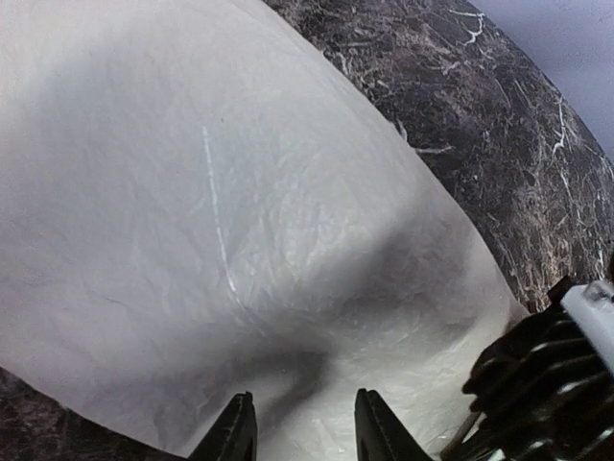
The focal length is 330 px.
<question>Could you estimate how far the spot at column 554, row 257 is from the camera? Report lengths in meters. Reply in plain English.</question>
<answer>It's about 0.212 metres away.</answer>
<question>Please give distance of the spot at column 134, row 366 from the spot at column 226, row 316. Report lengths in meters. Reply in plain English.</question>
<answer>Roughly 0.040 metres in a straight line.</answer>
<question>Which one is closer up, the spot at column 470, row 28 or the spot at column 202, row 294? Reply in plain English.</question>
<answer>Looks like the spot at column 202, row 294.</answer>
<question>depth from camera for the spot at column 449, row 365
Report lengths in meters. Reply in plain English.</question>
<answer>Depth: 0.127 metres.</answer>
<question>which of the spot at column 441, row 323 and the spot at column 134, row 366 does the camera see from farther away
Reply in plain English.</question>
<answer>I think the spot at column 441, row 323.</answer>
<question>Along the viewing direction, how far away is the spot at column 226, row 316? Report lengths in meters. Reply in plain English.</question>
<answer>The depth is 0.112 metres.</answer>
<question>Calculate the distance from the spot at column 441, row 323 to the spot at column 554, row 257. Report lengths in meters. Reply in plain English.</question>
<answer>Estimated: 0.172 metres.</answer>
